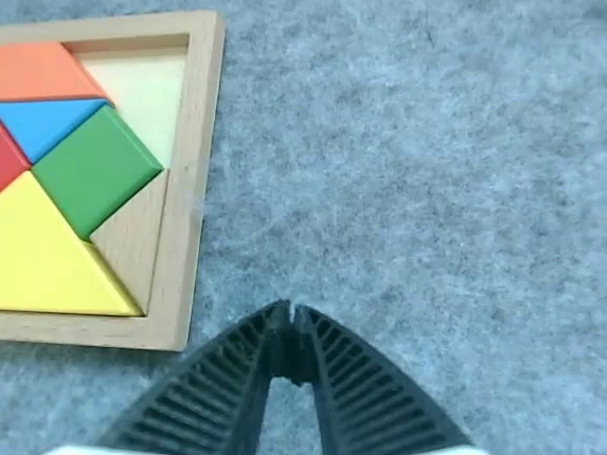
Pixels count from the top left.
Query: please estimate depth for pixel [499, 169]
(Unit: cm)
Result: about 14.5 cm
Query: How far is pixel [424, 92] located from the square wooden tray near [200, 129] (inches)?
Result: about 3.0 in
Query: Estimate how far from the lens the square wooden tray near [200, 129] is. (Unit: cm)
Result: about 16.2 cm
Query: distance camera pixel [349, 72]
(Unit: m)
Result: about 0.164 m
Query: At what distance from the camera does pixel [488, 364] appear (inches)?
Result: about 5.2 in
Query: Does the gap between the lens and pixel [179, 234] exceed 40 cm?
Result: no
